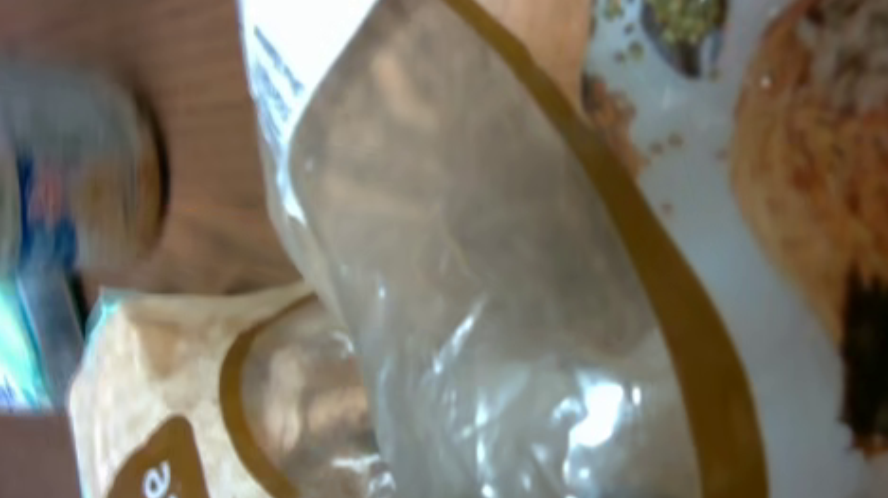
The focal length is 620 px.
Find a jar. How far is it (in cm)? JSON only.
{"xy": [31, 173], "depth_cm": 16.2}
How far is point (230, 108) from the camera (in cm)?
17.7
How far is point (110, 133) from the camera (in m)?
0.181
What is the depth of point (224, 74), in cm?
17.5
